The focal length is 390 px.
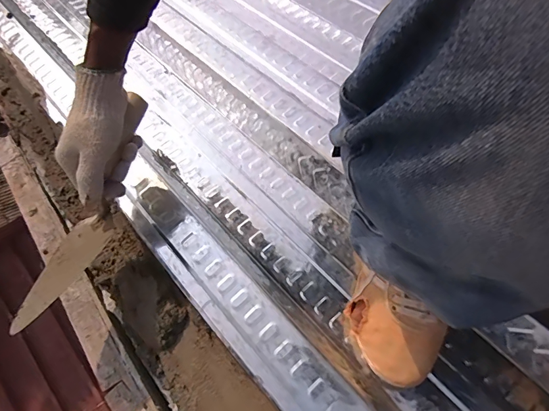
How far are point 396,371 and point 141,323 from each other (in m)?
0.306

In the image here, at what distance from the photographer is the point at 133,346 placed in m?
0.518

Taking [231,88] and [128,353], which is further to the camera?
[231,88]

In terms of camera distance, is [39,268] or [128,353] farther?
[39,268]

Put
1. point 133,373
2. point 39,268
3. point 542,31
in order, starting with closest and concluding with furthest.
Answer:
point 542,31 → point 133,373 → point 39,268

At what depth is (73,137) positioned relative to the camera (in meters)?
0.421

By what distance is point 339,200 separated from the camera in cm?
58.2

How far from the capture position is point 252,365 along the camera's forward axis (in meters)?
0.438

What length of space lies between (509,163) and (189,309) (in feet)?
1.471

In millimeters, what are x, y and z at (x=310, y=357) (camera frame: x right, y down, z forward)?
(40, 170, 440)

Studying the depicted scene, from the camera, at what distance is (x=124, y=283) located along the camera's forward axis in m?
0.505

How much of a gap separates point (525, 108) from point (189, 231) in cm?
46.2

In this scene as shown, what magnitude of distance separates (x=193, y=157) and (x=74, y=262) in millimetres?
266

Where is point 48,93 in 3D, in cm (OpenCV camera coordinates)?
(-39.9, -19.8, 65.5)

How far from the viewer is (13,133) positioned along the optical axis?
2.225ft

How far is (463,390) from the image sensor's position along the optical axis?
0.476 meters

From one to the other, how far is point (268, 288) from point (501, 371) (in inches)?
11.45

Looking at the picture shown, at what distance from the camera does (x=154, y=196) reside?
55.1cm

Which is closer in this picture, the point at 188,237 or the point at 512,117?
the point at 512,117

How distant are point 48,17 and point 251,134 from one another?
23.40 inches

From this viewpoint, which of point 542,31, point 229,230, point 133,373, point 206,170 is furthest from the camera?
point 206,170

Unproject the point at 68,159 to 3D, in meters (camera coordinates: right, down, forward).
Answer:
(-0.240, -0.054, 0.434)

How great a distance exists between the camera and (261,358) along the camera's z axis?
44.0cm
